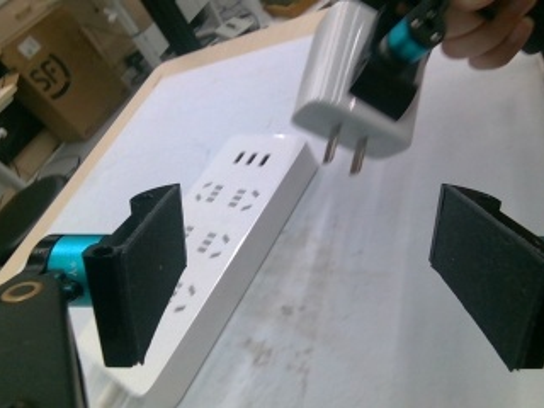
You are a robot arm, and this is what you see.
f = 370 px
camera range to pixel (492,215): 8 cm
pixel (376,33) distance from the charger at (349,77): 2 cm
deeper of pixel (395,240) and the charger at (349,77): pixel (395,240)
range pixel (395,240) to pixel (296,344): 9 cm
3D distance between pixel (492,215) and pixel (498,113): 23 cm
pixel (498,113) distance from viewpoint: 27 cm
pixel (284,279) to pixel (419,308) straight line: 9 cm
